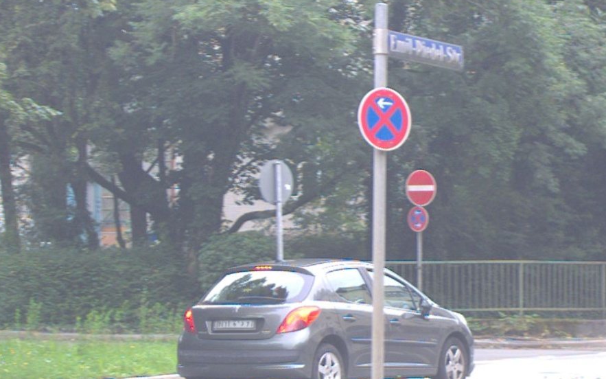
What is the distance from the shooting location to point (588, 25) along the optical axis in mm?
39668

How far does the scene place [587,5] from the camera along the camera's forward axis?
142ft

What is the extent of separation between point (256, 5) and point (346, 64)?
1729 millimetres

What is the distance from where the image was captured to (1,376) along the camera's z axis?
25.6m

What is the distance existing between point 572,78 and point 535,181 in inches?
396

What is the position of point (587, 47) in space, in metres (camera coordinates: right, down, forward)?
(4.64, -2.30, 38.65)

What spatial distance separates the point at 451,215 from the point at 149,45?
24.3 feet

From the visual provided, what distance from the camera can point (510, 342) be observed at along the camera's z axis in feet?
128

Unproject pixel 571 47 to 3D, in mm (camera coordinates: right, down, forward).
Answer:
(4414, -2310, 38819)

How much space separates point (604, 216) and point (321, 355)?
27708mm

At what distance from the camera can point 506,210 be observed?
50537mm

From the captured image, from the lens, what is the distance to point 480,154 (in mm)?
43785

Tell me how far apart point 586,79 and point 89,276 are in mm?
10064

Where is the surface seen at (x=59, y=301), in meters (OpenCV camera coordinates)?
(-4.50, 2.04, 43.38)

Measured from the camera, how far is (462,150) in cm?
4666

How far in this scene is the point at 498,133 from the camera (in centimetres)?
4649

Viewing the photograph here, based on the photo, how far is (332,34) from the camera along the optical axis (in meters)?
35.8

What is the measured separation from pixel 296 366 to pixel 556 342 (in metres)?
17.0
